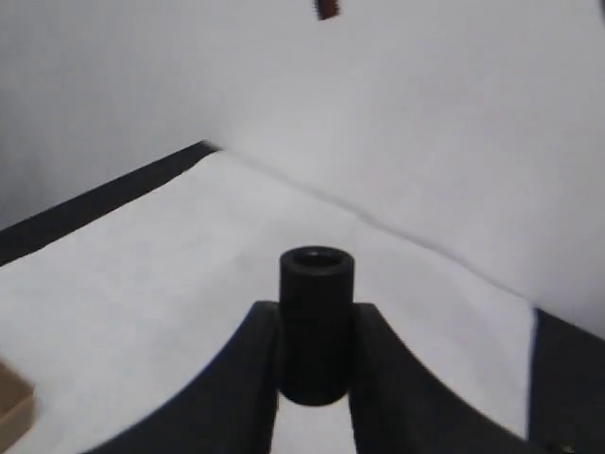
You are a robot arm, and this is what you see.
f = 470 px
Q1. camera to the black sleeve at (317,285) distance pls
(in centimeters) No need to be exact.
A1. Close to 10 centimeters.

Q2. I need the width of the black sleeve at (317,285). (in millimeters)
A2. That'd be about 17 millimeters.

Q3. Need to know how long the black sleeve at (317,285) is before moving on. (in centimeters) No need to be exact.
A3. It's 4 centimeters long.

